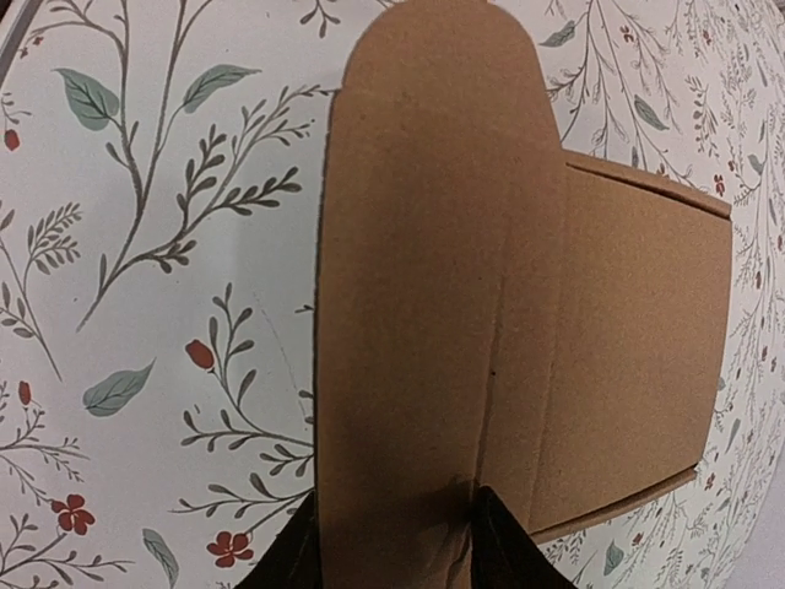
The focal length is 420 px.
1. What's the offset between my fingertips and the box located at (521, 293), per axis of my own frame?
Right 1.0 inches, up 2.0 inches and forward 0.6 inches.
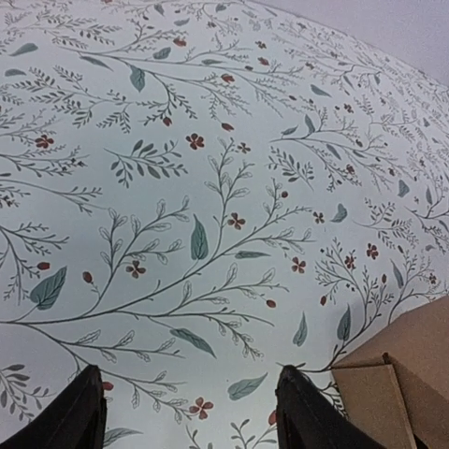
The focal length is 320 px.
2. What's the offset between my fingertips and the box located at (418, 379), per axis of my own frame?
Right 5.3 inches, down 2.3 inches and forward 1.0 inches.
